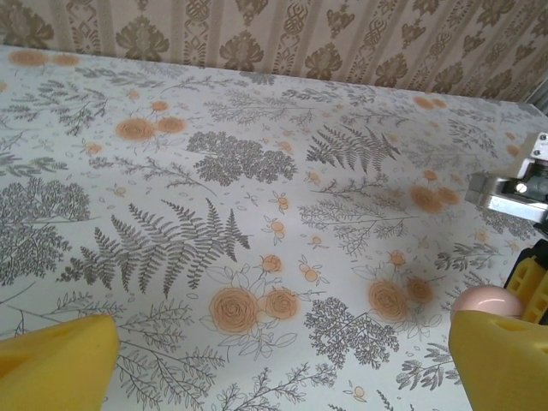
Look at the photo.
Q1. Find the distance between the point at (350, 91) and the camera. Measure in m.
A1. Around 0.571 metres

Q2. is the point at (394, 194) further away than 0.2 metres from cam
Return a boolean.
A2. True

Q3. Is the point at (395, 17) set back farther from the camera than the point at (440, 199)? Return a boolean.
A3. True

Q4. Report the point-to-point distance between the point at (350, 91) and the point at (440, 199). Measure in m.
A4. Around 0.246 metres

